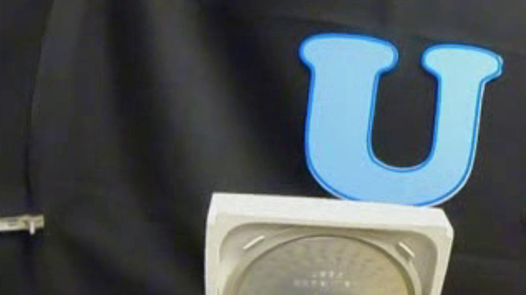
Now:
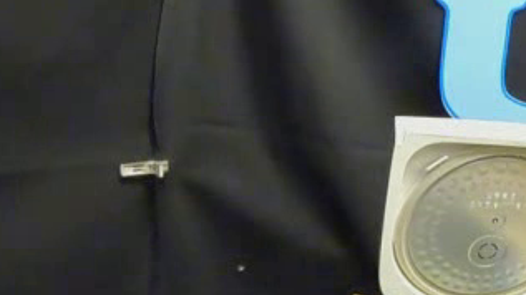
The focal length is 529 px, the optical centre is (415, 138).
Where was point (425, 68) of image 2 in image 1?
[292, 131]
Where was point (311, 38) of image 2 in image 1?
[178, 96]
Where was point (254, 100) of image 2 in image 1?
[124, 157]
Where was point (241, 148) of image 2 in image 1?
[112, 205]
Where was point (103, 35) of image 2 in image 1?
out of view
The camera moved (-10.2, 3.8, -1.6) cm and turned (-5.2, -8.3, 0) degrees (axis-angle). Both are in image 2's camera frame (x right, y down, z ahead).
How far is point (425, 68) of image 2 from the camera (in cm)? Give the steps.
In image 1: (292, 131)
Lens distortion: too large to triangulate
Estimated depth ~ 90.9 cm
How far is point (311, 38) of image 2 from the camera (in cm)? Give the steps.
In image 1: (178, 96)
Lens distortion: too large to triangulate
Estimated depth ~ 92.5 cm
